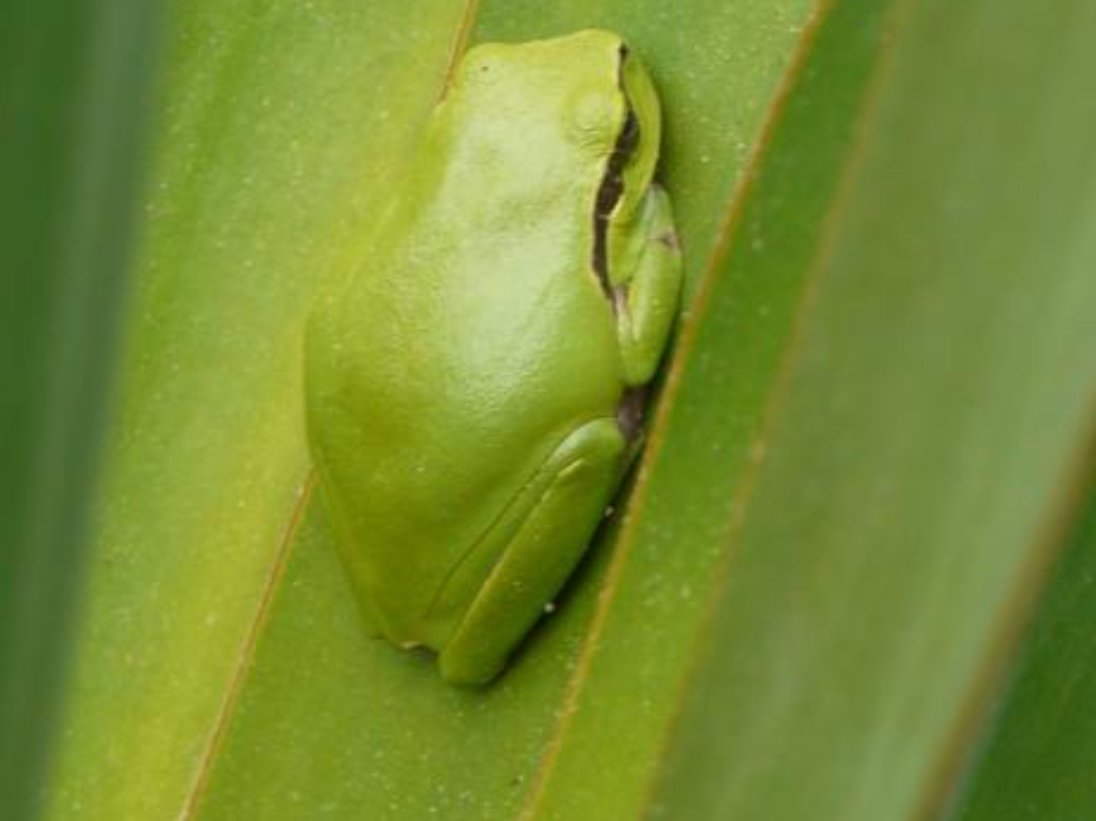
Judging by eye, the frog at (495, 349) is 6.9 inches from the camera.
The straight-line distance between pixel (419, 323) and the frog at (495, 349) is 0.2 inches.
In the real scene, pixel (562, 208) and pixel (72, 3) are separated by 3.9 inches, point to point.
Looking through the camera, pixel (562, 208) is about 7.1 inches away.
Out of pixel (419, 323) and pixel (72, 3), the one further from the camera is pixel (419, 323).
